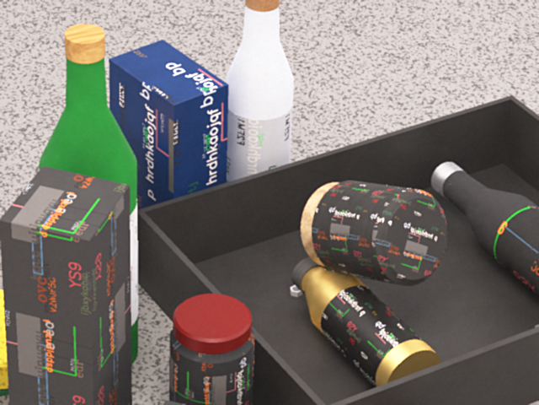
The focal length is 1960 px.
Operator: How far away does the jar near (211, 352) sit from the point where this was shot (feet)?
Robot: 4.8 ft
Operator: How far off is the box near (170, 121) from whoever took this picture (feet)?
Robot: 5.4 ft
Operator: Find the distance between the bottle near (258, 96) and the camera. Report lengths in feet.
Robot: 5.6 ft
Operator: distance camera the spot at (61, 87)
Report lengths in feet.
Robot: 6.5 ft
